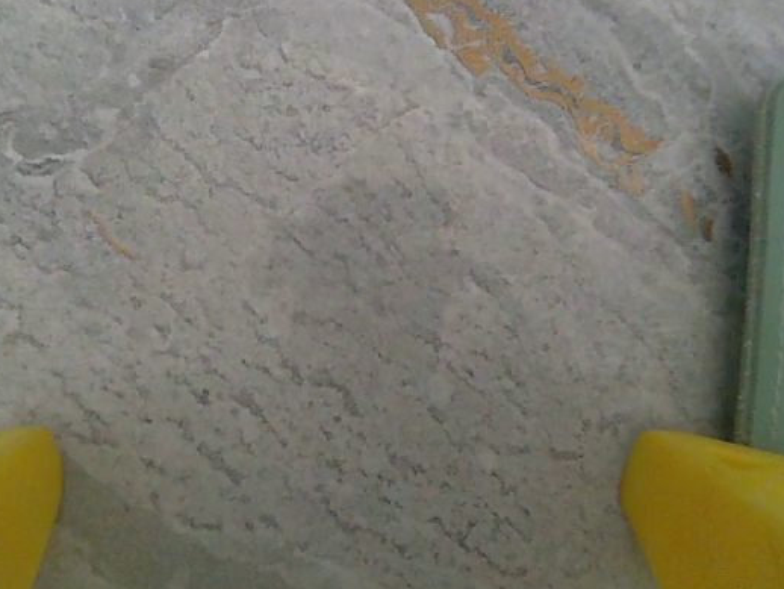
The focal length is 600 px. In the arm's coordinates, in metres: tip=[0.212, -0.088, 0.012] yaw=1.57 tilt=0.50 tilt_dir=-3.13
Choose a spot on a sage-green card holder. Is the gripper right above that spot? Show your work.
Sage-green card holder: pixel (775, 400)
Where the gripper would land: (345, 459)
Error right in the image ≈ 0.063 m
Error up in the image ≈ 0.011 m
Image right, in the arm's axes = (cos(yaw), sin(yaw)) = (cos(1.57), sin(1.57)) = (0.001, 1.000)
Image up, in the arm's axes = (-sin(yaw), cos(yaw)) = (-1.000, 0.001)
Move = error right · image right + error up · image up = 0.063 · (0.001, 1.000) + 0.011 · (-1.000, 0.001) = (-0.011, 0.063) m
Target = tip + move = (0.212, -0.088) + (-0.011, 0.063) = (0.201, -0.025) m
Length of the move = √((-0.011)² + 0.063²) = 0.064 m
Lined up (within 0.02 m)? 0.064 ≥ 0.02, so no
